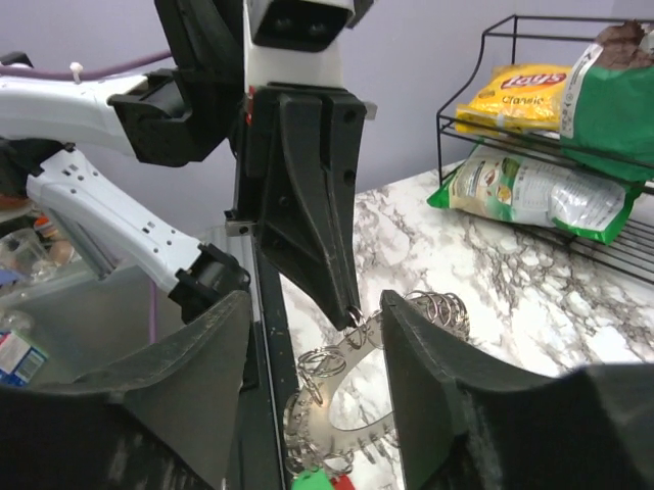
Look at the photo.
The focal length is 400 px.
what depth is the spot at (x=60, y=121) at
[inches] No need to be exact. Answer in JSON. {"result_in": 14}
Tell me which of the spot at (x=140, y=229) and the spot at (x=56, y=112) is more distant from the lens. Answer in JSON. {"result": "spot at (x=140, y=229)"}
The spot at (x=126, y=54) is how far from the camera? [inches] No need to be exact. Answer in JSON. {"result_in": 22}
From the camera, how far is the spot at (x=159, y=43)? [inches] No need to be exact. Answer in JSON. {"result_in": 22}
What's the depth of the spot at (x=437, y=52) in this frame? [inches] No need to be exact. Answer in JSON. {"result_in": 27}
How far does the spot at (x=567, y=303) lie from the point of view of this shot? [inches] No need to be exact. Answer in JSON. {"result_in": 20}
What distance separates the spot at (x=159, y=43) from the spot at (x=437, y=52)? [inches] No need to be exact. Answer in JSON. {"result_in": 17}
